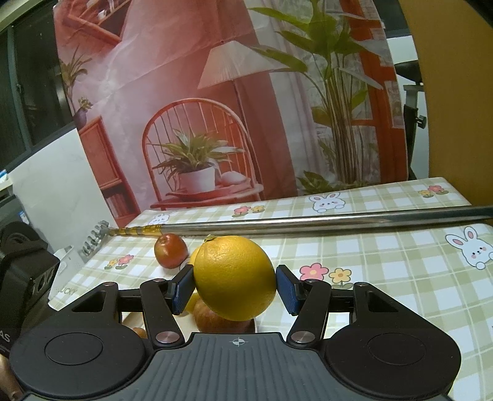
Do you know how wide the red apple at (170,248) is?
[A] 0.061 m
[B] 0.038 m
A
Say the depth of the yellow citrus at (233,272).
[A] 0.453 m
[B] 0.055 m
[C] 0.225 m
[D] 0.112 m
D
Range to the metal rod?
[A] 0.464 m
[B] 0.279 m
A
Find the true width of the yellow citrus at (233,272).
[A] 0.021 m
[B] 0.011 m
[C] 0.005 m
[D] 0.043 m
D
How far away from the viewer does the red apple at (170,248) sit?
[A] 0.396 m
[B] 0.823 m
A
